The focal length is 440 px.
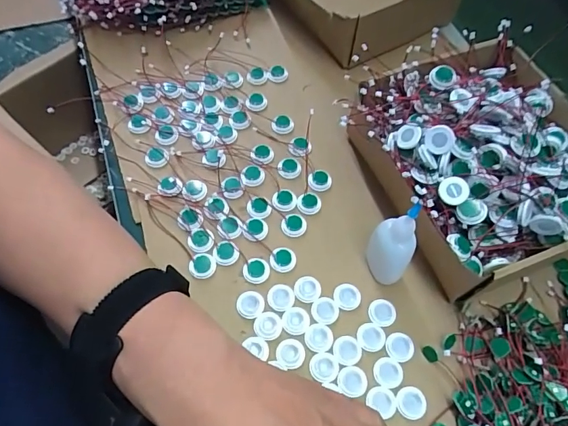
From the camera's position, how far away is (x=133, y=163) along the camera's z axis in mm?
432

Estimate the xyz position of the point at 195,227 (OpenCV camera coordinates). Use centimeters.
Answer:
(-8.0, 1.3, 39.4)

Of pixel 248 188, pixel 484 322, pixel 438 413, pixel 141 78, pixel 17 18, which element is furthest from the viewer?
pixel 17 18

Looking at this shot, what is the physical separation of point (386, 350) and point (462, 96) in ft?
0.738

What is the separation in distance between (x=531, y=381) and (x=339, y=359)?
0.143 meters

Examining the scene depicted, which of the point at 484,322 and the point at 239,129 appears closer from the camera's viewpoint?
the point at 484,322

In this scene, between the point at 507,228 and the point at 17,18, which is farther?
the point at 17,18

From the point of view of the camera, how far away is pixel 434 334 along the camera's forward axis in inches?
14.35

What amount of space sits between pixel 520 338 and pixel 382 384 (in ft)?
0.393

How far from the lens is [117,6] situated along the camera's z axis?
482mm

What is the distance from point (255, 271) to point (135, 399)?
0.157 meters

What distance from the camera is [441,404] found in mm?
337

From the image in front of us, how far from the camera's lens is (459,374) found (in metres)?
0.346

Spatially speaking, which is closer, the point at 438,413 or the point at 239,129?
the point at 438,413

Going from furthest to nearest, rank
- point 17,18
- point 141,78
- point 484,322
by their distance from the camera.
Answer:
point 17,18
point 141,78
point 484,322

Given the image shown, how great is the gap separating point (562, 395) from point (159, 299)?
0.986ft

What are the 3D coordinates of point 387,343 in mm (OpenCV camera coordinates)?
(85, 107, 358)

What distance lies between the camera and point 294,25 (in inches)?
20.98

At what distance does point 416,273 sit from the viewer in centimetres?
39.1

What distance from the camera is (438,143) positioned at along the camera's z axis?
13.89 inches

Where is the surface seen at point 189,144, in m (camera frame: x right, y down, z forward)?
(-0.096, -0.069, 0.442)

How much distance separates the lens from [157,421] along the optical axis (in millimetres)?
245

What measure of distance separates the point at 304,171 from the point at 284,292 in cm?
12.6
